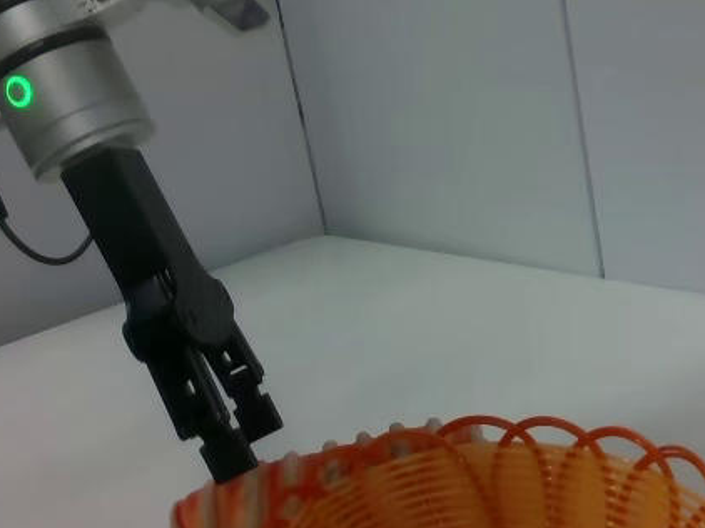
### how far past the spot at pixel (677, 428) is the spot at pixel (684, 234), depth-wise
about 16.1 cm

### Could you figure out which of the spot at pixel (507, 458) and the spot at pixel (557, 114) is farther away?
the spot at pixel (557, 114)

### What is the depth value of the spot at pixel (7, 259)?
about 93.5 cm

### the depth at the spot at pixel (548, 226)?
about 75.7 cm

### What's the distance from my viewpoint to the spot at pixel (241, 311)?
about 85.6 cm

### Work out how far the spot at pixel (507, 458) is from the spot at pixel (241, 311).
about 47.5 cm

